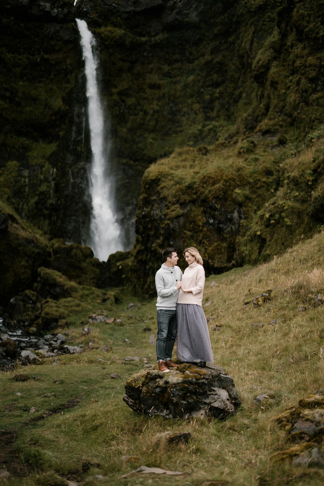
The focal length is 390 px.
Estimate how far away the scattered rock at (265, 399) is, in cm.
703.1
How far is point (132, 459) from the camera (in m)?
5.48
